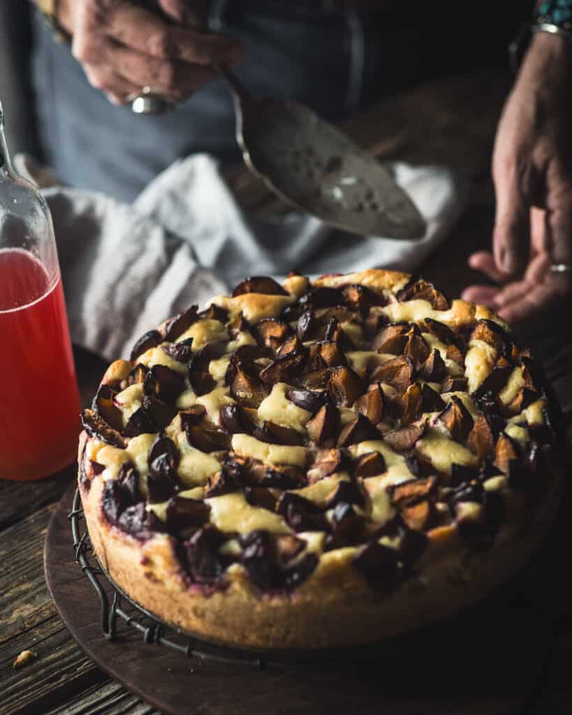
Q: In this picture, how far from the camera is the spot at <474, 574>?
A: About 64.7cm from the camera.
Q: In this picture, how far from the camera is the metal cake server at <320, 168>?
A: About 88.9cm from the camera.
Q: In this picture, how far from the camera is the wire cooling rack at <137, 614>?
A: About 69.5cm from the camera.
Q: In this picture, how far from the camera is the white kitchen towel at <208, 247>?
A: About 95.6cm from the camera.
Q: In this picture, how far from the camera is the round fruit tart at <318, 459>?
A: About 68.1cm from the camera.
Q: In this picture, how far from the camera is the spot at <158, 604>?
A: About 66.1cm from the camera.
